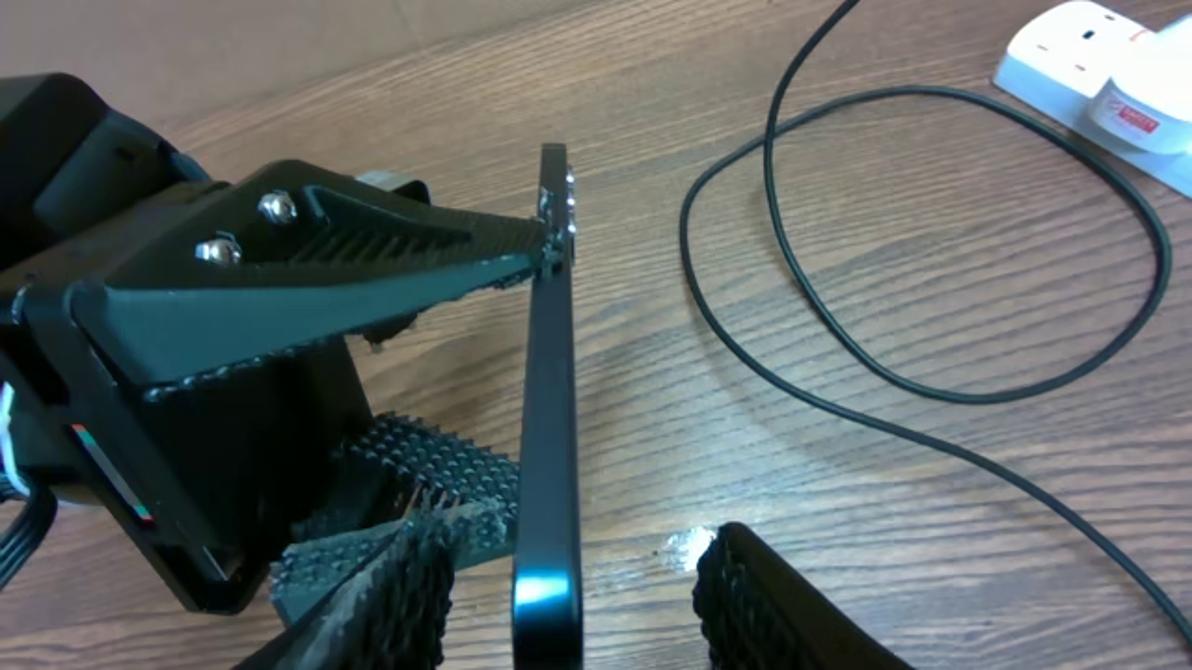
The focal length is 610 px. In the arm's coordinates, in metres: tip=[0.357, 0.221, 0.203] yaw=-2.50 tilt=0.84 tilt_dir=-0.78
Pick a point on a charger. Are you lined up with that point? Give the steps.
Charger: pixel (1008, 395)
Where the gripper would land if lowered straight down: (589, 554)
Error right in the image ≈ 0.168 m
Error up in the image ≈ 0.083 m
Image right, in the arm's axes = (cos(yaw), sin(yaw)) = (cos(-2.50), sin(-2.50)) = (-0.801, -0.598)
Image up, in the arm's axes = (-sin(yaw), cos(yaw)) = (0.598, -0.801)
Move = error right × image right + error up × image up = 0.168 × (-0.801, -0.598) + 0.083 × (0.598, -0.801) = (-0.085, -0.167) m
Target = tip + move = (0.357, 0.221) + (-0.085, -0.167) = (0.272, 0.054) m
Length of the move = √((-0.085)² + (-0.167)²) = 0.187 m
Lined up (within 0.02 m)? 0.187 ≥ 0.02, so no
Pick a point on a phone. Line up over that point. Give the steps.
Phone: pixel (542, 428)
Where the gripper would land if lowered straight down: (589, 554)
Error right in the image ≈ -0.004 m
Error up in the image ≈ 0.017 m
Image right, in the arm's axes = (cos(yaw), sin(yaw)) = (cos(-2.50), sin(-2.50)) = (-0.801, -0.598)
Image up, in the arm's axes = (-sin(yaw), cos(yaw)) = (0.598, -0.801)
Move = error right × image right + error up × image up = -0.004 × (-0.801, -0.598) + 0.017 × (0.598, -0.801) = (0.013, -0.011) m
Target = tip + move = (0.357, 0.221) + (0.013, -0.011) = (0.370, 0.210) m
Length of the move = √(0.013² + (-0.011)²) = 0.017 m
Lined up already (within 0.02 m)? 0.017 < 0.02, so yes
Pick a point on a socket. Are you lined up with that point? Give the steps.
Socket: pixel (1099, 67)
Where the gripper would land if lowered straight down: (589, 554)
Error right in the image ≈ 0.242 m
Error up in the image ≈ 0.251 m
Image right, in the arm's axes = (cos(yaw), sin(yaw)) = (cos(-2.50), sin(-2.50)) = (-0.801, -0.598)
Image up, in the arm's axes = (-sin(yaw), cos(yaw)) = (0.598, -0.801)
Move = error right × image right + error up × image up = 0.242 × (-0.801, -0.598) + 0.251 × (0.598, -0.801) = (-0.044, -0.346) m
Target = tip + move = (0.357, 0.221) + (-0.044, -0.346) = (0.313, -0.125) m
Length of the move = √((-0.044)² + (-0.346)²) = 0.349 m
Lined up (within 0.02 m)? 0.349 ≥ 0.02, so no
